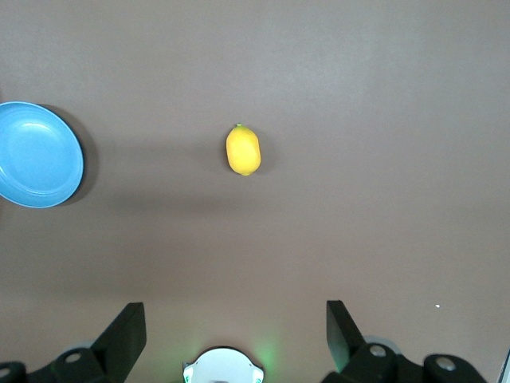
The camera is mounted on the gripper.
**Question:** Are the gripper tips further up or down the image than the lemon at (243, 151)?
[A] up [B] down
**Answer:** B

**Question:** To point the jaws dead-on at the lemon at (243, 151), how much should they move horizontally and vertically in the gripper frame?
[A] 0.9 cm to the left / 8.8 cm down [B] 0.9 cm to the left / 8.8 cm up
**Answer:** B

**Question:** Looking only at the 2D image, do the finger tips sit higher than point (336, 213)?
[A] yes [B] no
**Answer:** B

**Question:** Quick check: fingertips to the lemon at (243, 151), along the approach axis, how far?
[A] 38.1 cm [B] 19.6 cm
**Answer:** A

